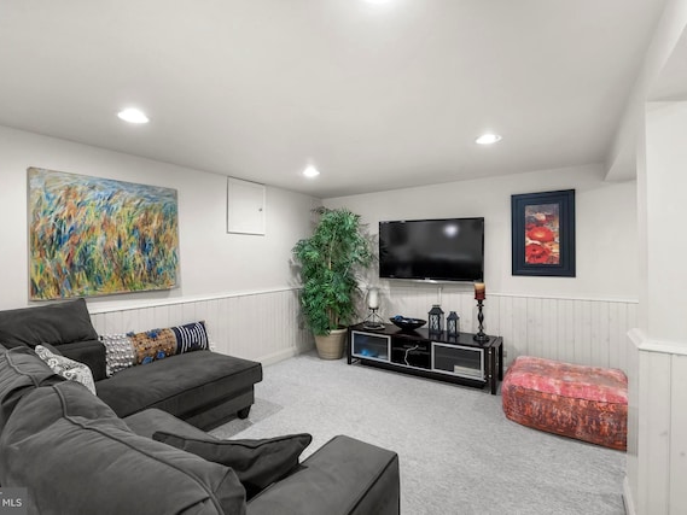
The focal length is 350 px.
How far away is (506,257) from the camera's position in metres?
4.03

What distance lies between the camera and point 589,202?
3.60 meters

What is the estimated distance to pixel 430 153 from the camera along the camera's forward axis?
125 inches

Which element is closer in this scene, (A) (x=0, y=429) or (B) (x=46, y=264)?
(A) (x=0, y=429)

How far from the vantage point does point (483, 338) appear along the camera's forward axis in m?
3.80

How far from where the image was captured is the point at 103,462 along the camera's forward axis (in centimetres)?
71

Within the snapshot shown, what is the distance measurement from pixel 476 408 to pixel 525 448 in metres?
0.65

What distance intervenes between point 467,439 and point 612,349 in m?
1.92

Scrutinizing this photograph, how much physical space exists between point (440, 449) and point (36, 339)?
2.81 metres

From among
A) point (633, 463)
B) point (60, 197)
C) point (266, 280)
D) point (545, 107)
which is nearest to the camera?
point (633, 463)

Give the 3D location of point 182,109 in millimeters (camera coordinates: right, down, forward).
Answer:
(-995, -919, 2143)

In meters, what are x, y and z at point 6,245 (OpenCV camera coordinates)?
(-2.35, -0.08, 2.37)

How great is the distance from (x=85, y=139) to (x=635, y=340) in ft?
12.3

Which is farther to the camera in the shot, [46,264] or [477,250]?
[477,250]

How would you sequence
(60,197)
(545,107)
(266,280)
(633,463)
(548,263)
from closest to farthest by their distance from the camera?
1. (633,463)
2. (545,107)
3. (60,197)
4. (548,263)
5. (266,280)

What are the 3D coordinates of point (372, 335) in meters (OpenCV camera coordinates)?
(0.35, 0.97, 4.36)

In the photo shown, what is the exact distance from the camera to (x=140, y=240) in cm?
313

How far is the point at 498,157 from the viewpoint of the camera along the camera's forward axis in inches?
130

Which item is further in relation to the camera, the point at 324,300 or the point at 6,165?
the point at 324,300

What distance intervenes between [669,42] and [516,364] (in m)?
2.78

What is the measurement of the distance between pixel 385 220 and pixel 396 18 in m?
3.54

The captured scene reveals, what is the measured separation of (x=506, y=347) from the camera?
4.00m

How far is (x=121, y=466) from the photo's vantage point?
2.31ft
